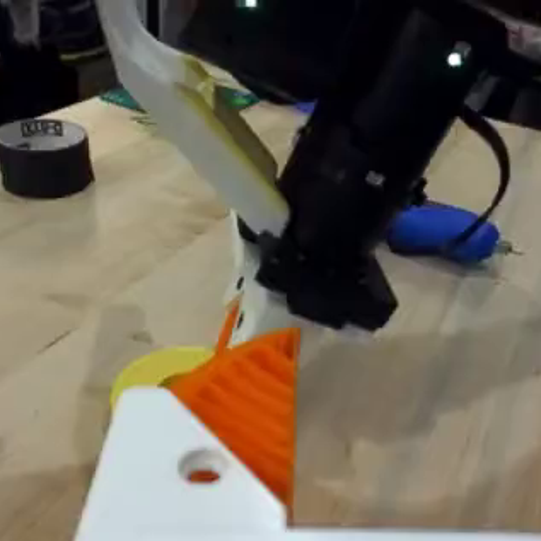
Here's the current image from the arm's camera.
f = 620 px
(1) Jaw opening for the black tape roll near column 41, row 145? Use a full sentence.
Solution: The breadth of the black tape roll near column 41, row 145 is about 3.1 in.
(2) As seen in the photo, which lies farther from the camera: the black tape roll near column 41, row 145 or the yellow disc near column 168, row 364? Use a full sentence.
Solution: As for the black tape roll near column 41, row 145 and the yellow disc near column 168, row 364, the farther away is the black tape roll.
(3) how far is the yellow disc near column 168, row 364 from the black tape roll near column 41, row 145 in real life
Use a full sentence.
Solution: As the crow flies, the black tape roll near column 41, row 145 to the yellow disc near column 168, row 364 is 11.8 in.
